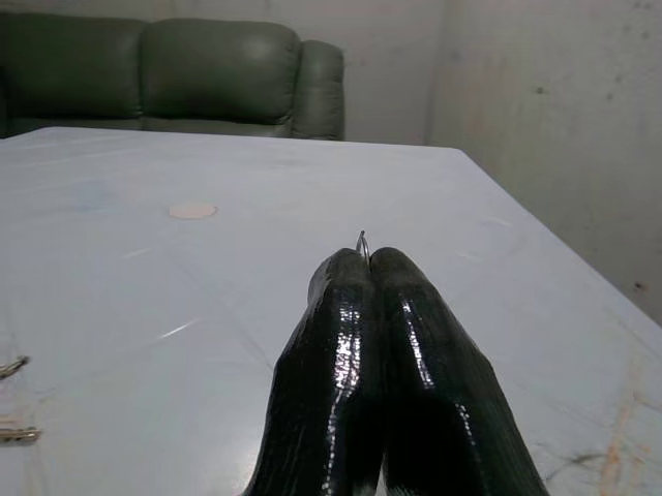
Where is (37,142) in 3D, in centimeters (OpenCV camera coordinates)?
(-56.8, -19.2, 82.9)

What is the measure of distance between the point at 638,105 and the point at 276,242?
49.9cm

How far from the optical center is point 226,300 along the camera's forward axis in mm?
312

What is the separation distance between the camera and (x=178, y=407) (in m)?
0.22

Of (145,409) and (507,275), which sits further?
(507,275)

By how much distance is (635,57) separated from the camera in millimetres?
555

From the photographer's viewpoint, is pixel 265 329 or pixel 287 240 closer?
pixel 265 329

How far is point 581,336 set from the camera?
299 mm

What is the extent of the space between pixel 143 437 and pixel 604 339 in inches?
11.83

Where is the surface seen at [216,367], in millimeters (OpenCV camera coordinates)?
(-66, 75, 248)

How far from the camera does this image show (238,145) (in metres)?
0.85

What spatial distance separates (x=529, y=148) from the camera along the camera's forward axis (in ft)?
2.68

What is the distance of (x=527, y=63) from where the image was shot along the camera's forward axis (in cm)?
84.1

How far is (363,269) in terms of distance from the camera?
0.09 meters

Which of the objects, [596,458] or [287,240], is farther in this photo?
[287,240]

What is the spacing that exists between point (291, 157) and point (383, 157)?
17.6 centimetres

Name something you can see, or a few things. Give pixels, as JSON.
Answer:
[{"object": "thin wire hook", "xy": [362, 243]}]

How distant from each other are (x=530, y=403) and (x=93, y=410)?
0.23 metres
